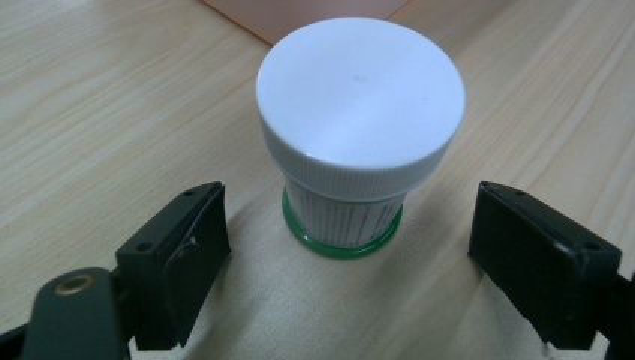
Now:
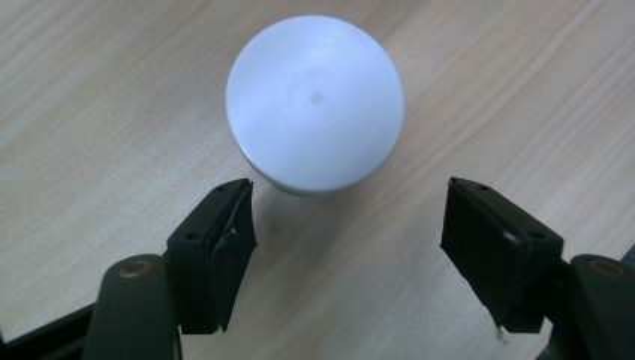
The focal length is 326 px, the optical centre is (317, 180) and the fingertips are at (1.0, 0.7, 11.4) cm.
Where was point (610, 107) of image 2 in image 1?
out of view
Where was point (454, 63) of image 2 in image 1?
[490, 117]
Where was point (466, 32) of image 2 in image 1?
[492, 90]
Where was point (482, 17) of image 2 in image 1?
[505, 77]
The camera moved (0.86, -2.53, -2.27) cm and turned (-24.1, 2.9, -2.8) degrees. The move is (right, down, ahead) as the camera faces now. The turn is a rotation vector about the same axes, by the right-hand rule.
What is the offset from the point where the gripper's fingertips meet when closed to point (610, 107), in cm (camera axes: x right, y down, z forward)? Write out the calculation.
Same point in image 1: out of view, so can't triangulate
Estimated depth ≈ 14.2 cm
Right of the camera = (x − centre x) × depth / focal length = (610 − 317) × 14.2 / 326 = 12.8 cm
Down from the camera = (y − centre y) × depth / focal length = (107 − 180) × 14.2 / 326 = -3.2 cm
Offset = (right, down, depth) − fingertips = (12.8, -3.2, 14.2) − (1.0, 0.7, 11.4) = (11.8, -3.9, 2.8) cm
Between the fingers? no
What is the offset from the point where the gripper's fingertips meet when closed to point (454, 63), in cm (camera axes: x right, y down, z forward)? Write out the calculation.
Same point in image 1: (490, 117)
Lens distortion: small
Corrected for the turn = (490, 117) rotated by (24.1, -2.9, 2.8) degrees = (506, -33)
Parallax in y = -33 − 63 = -96 px
Pixels from centre = -33 − 180 = -213 px
Depth = (focal length × move down − pixels from centre × move ahead) / parallax = (326 × (-2.53) − (-213) × (-2.27)) / (-96) = (-824.78 − 483.51) / (-96) = -1308.29 / (-96) = 13.6 cm
Right of the camera = (x − centre x) × depth / focal length = (454 − 317) × 13.6 / 326 = 5.7 cm
Down from the camera = (y − centre y) × depth / focal length = (63 − 180) × 13.6 / 326 = -4.9 cm
Offset = (right, down, depth) − fingertips = (5.7, -4.9, 13.6) − (1.0, 0.7, 11.4) = (4.7, -5.6, 2.2) cm
Between the fingers? no
